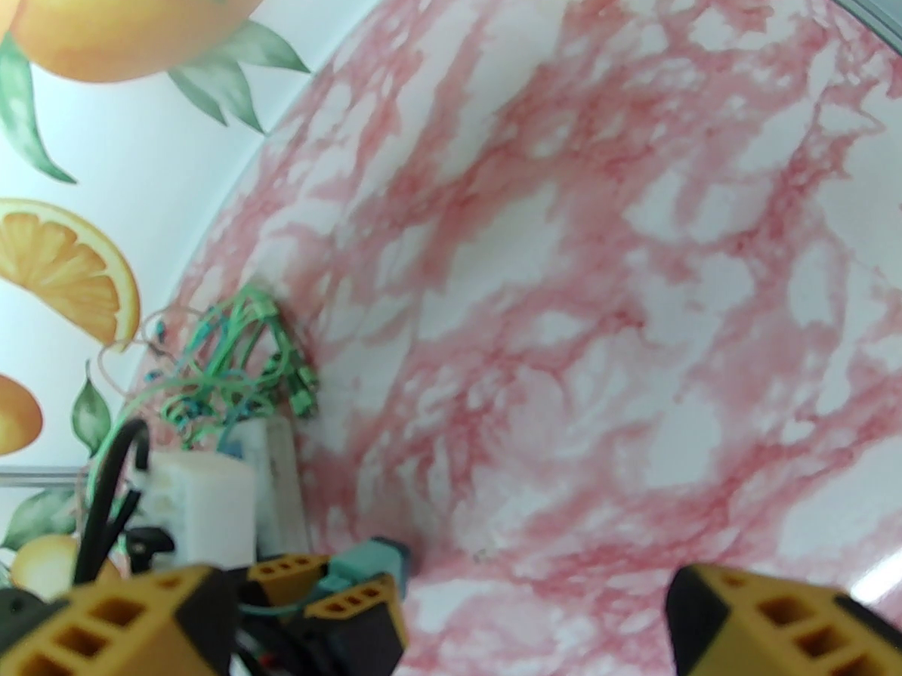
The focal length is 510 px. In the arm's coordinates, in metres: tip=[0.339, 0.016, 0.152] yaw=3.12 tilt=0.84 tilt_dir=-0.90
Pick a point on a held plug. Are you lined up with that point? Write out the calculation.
Held plug: pixel (374, 560)
Where the gripper would land if it went straight down: (650, 505)
Offset right in the picture ≈ -0.132 m
Offset up in the picture ≈ -0.032 m
Picture right, in the arm's axes = (cos(yaw), sin(yaw)) = (cos(3.12), sin(3.12)) = (-1.000, 0.022)
Picture up, in the arm's axes = (-sin(yaw), cos(yaw)) = (-0.022, -1.000)
Move = offset right * picture right + offset up * picture up = -0.132 * (-1.000, 0.022) + (-0.032) * (-0.022, -1.000) = (0.133, 0.029) m
Target = tip + move = (0.339, 0.016) + (0.133, 0.029) = (0.472, 0.045) m
Length of the move = sqrt(0.133^2 + 0.029^2) = 0.136 m
Lined up (within 0.02 m)? 0.136 >= 0.02, so no
